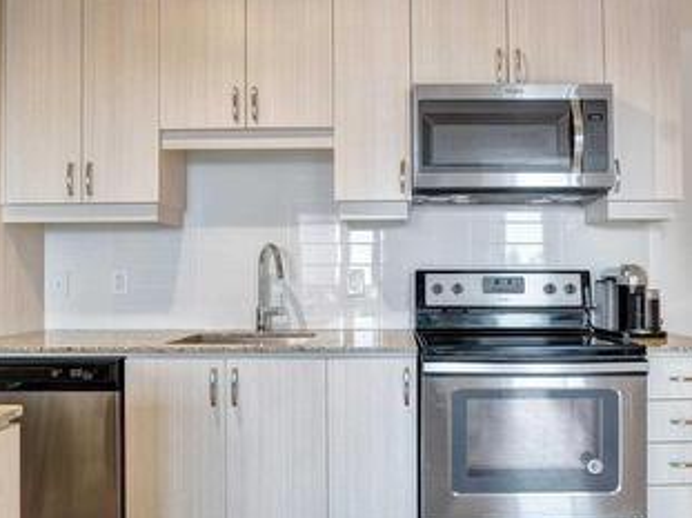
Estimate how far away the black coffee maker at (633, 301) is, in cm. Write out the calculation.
Endpoints: (631, 263), (631, 336)
Real size: about 28.9 cm
Size in the image = 336 - 263 = 73 px
Focal length: about 660 px
Depth = focal length * real size / size in the image = 660 * 28.9 / 73 = 261.3 cm
